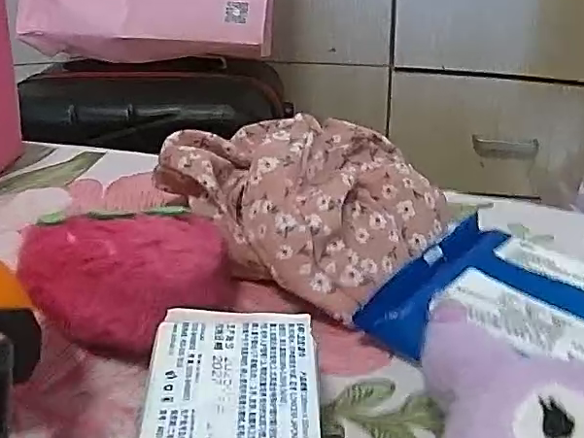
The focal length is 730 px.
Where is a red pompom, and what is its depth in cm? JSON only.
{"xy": [106, 282], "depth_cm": 20.1}
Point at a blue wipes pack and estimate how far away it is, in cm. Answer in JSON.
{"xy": [538, 299], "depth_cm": 20.8}
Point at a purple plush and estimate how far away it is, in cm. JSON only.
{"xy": [532, 430], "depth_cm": 13.8}
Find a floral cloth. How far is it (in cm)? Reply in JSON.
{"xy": [317, 207], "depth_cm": 22.9}
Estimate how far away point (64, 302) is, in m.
0.209
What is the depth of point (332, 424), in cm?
19.5
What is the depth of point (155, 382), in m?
0.149
